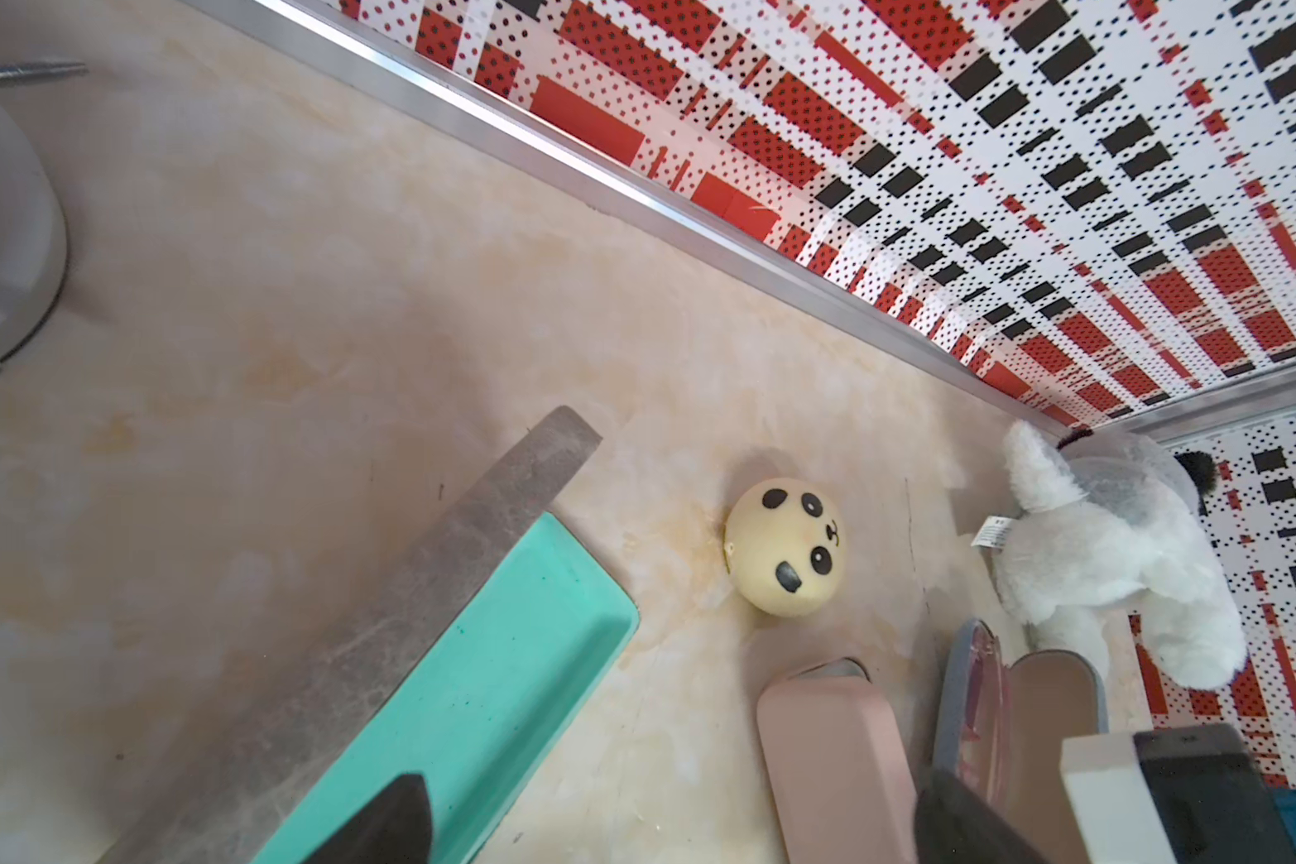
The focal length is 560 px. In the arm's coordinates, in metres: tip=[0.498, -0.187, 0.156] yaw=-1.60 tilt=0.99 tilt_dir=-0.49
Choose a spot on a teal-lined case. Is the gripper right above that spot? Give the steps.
Teal-lined case: at (469, 683)
Going straight down, the gripper lands at: (454, 757)
Offset right in the picture ≈ 0.002 m
Offset up in the picture ≈ 0.024 m
Picture right, in the arm's axes = (cos(yaw), sin(yaw)) = (cos(-1.60), sin(-1.60)) = (-0.029, -1.000)
Picture up, in the arm's axes = (-sin(yaw), cos(yaw)) = (1.000, -0.029)
Move = offset right · picture right + offset up · picture up = 0.002 · (-0.029, -1.000) + 0.024 · (1.000, -0.029) = (0.024, -0.003) m
New position = tip + move = (0.498, -0.187) + (0.024, -0.003) = (0.522, -0.190) m
Length of the move = √(0.024² + (-0.003)²) = 0.024 m
Lined up (within 0.02 m)? 0.024 ≥ 0.02, so no
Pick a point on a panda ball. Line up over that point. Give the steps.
Panda ball: at (788, 546)
Going straight down, the gripper lands at: (454, 757)
Offset right in the picture ≈ 0.135 m
Offset up in the picture ≈ 0.085 m
Picture right, in the arm's axes = (cos(yaw), sin(yaw)) = (cos(-1.60), sin(-1.60)) = (-0.029, -1.000)
Picture up, in the arm's axes = (-sin(yaw), cos(yaw)) = (1.000, -0.029)
Move = offset right · picture right + offset up · picture up = 0.135 · (-0.029, -1.000) + 0.085 · (1.000, -0.029) = (0.081, -0.137) m
New position = tip + move = (0.498, -0.187) + (0.081, -0.137) = (0.579, -0.324) m
Length of the move = √(0.081² + (-0.137)²) = 0.159 m
Already lined up (within 0.02 m)? 0.159 ≥ 0.02, so no
